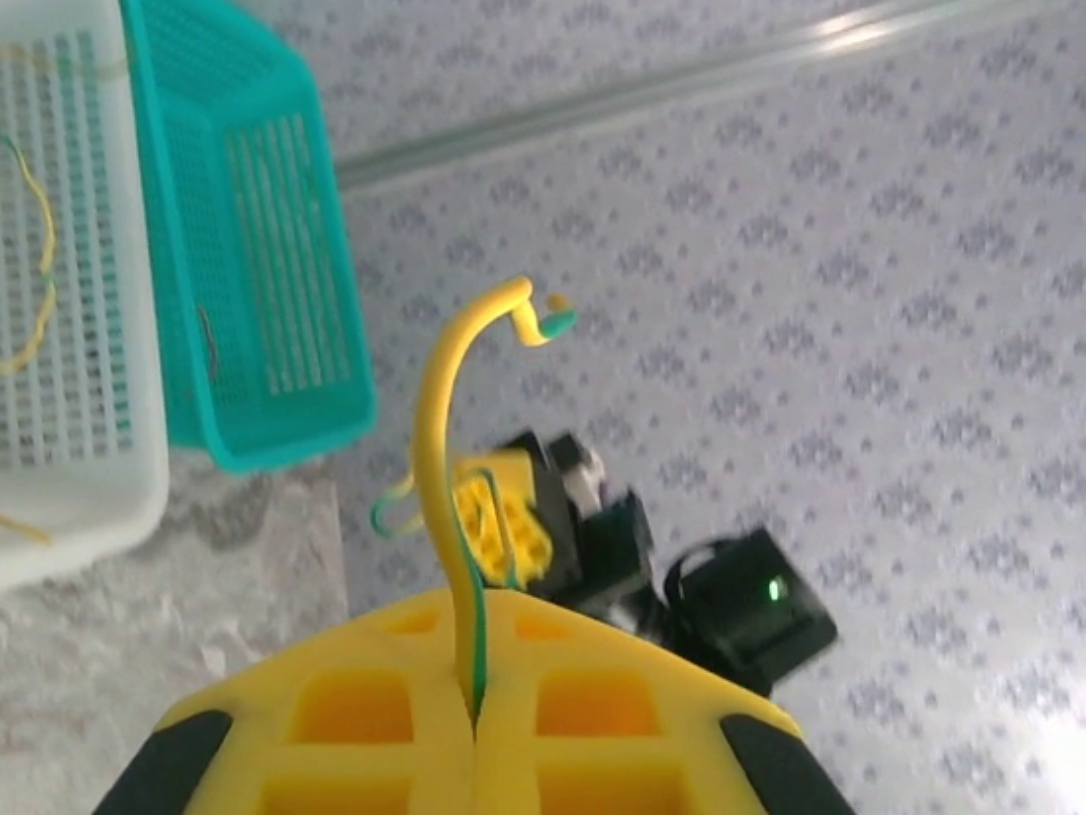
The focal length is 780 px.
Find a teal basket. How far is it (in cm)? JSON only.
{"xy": [262, 331], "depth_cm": 72.4}
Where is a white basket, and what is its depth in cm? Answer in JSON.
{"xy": [72, 440], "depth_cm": 42.7}
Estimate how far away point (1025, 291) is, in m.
0.730
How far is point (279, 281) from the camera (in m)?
0.724
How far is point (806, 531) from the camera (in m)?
0.754
